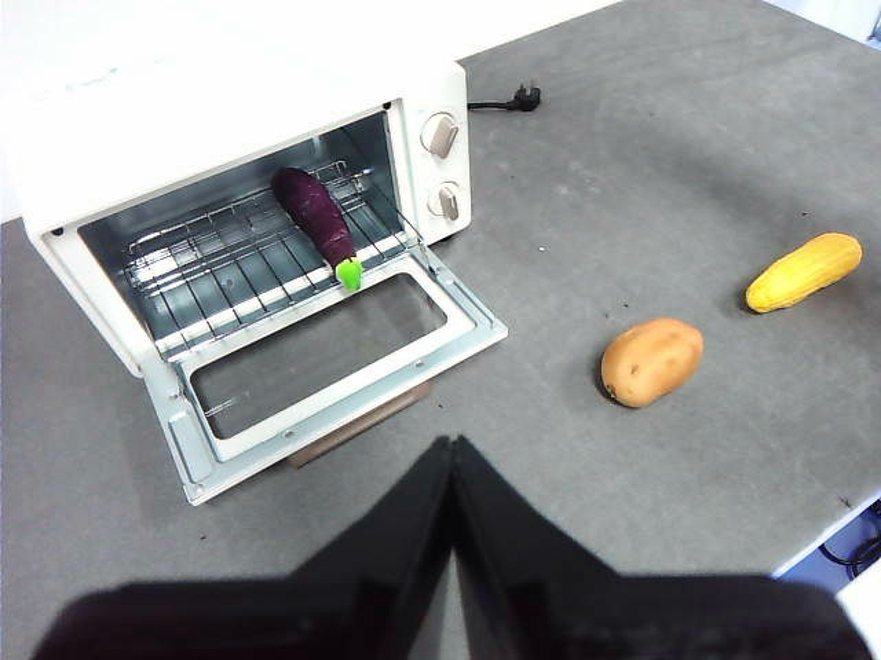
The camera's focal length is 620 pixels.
The distance separating the green cap from the fingertips is 428 mm.
